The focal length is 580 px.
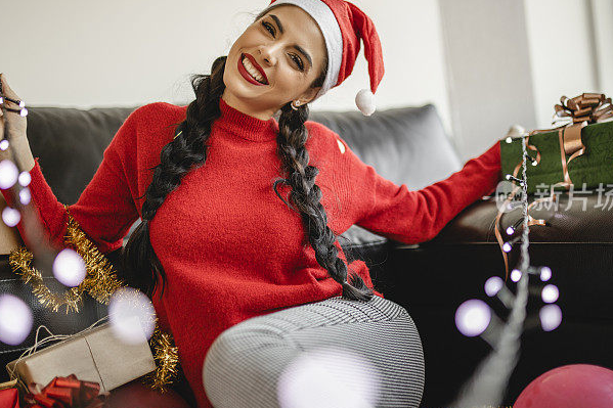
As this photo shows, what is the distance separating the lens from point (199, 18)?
6.56ft

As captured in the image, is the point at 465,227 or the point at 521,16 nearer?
the point at 465,227

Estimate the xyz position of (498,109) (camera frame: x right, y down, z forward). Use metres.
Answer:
(0.81, -0.40, 2.45)

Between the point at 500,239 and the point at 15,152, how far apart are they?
96cm

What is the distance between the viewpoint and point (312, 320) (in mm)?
927

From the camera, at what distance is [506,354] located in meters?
1.22

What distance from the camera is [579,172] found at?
1277mm

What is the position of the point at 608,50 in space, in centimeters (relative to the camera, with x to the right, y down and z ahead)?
(128, -65, 243)

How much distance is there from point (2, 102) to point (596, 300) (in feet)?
3.73

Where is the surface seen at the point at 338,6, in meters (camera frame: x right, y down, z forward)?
(0.06, -0.40, 1.18)

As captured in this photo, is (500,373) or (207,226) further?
(500,373)

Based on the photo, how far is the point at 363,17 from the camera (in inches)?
48.1

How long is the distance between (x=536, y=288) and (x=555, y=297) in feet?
0.12

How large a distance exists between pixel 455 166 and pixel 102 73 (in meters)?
1.19

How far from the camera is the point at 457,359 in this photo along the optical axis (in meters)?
1.30

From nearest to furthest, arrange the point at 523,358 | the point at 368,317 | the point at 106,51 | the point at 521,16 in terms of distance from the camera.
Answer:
the point at 368,317 < the point at 523,358 < the point at 106,51 < the point at 521,16

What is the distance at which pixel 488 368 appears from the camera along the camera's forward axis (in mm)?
1266

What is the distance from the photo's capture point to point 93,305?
1113 millimetres

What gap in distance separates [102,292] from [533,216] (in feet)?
2.89

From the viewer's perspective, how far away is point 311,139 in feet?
4.19

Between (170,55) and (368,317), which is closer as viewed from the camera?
(368,317)

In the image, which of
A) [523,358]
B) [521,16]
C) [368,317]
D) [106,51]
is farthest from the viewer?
[521,16]

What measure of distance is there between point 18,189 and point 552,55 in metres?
2.16
